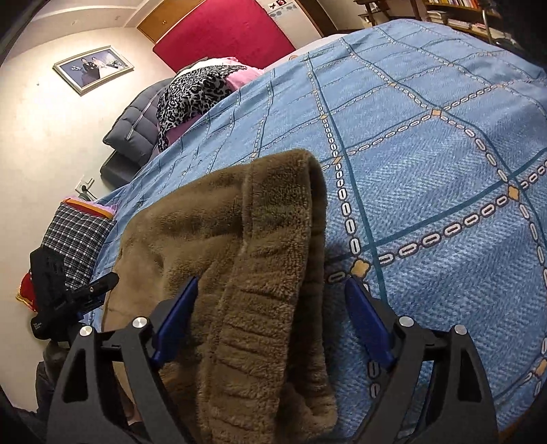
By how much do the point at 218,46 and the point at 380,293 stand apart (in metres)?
3.766

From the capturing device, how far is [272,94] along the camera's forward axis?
19.36 inches

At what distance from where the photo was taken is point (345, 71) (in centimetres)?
33.9

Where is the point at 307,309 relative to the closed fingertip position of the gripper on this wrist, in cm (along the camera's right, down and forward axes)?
(1.6, 0.5, -3.5)

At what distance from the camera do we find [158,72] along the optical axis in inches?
89.04

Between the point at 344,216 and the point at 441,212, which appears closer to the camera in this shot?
the point at 441,212

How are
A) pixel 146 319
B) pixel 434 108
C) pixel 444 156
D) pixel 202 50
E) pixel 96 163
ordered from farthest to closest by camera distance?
pixel 202 50 > pixel 96 163 > pixel 434 108 > pixel 444 156 > pixel 146 319

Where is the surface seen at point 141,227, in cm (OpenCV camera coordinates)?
(-12.3, 0.4, 17.4)

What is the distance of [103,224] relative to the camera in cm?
72.6

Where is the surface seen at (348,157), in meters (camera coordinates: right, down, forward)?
(0.079, -0.067, 0.195)

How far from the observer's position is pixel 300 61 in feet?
1.588

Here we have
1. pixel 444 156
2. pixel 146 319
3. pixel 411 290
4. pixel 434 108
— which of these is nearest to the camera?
pixel 146 319

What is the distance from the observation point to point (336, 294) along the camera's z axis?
118 millimetres

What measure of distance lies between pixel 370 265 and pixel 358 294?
3.3 cm

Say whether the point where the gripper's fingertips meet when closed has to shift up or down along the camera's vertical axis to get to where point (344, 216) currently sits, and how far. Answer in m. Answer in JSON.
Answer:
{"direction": "up", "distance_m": 0.042}

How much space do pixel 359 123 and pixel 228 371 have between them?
27.1cm

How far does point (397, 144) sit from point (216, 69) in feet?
4.307

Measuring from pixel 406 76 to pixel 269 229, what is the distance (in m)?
0.337

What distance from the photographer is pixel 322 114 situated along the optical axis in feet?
0.948

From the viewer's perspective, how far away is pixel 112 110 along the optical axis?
137.4 centimetres

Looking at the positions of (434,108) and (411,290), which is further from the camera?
(434,108)

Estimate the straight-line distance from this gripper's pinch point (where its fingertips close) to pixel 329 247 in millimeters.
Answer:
46

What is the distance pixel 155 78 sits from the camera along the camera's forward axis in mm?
2159

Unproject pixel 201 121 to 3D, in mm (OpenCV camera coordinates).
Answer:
(-247, -366, 657)

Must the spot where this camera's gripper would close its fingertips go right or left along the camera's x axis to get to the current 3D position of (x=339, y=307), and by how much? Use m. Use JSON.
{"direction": "right", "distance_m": 0.039}

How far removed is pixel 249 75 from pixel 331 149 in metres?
1.198

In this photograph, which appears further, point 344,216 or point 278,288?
point 344,216
